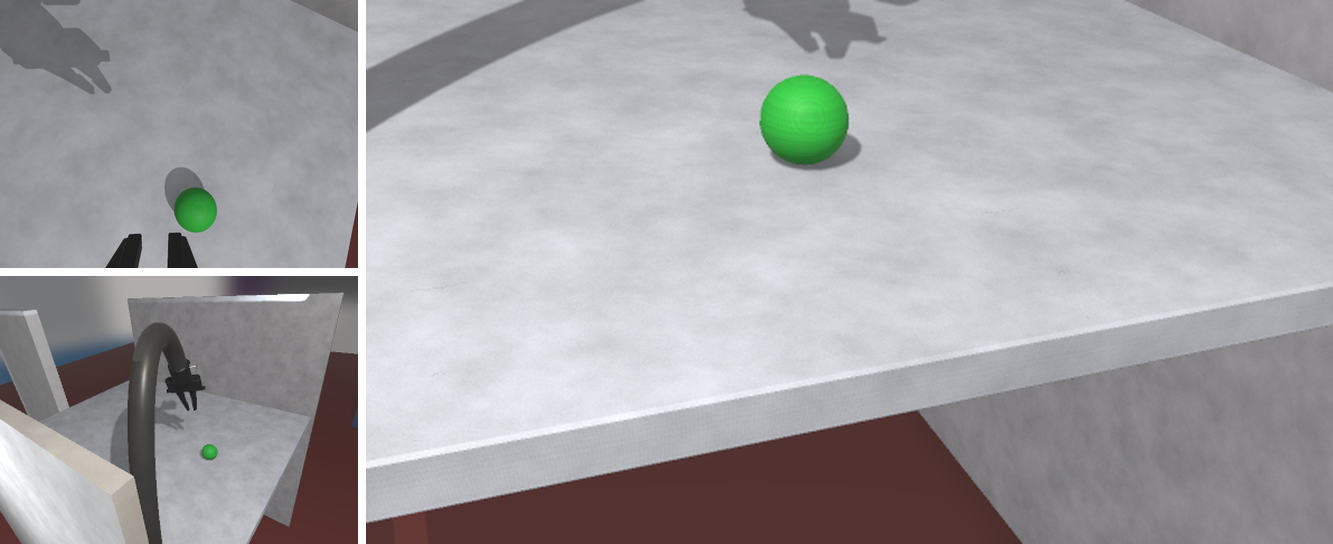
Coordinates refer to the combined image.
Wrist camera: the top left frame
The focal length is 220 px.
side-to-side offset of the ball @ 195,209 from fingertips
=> Right by 0.037 metres
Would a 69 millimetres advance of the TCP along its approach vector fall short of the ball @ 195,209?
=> Yes
